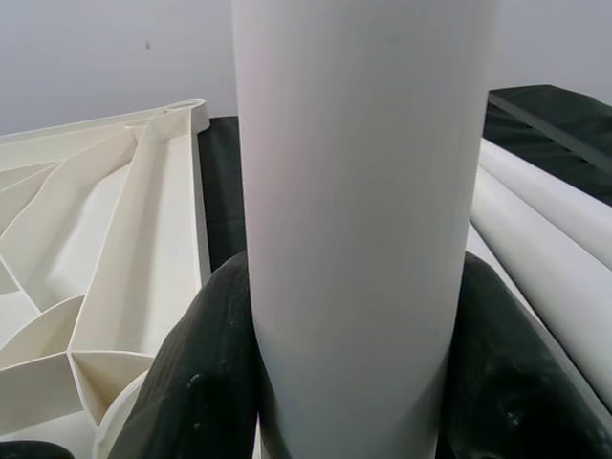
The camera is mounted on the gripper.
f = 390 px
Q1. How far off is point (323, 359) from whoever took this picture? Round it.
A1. About 6 centimeters

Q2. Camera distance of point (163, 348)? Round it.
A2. About 6 centimeters

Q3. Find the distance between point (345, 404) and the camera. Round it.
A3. About 6 centimeters

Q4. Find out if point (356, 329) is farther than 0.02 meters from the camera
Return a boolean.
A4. True

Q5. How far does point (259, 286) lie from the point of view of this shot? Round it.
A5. About 6 centimeters

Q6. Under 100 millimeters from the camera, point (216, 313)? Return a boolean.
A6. True

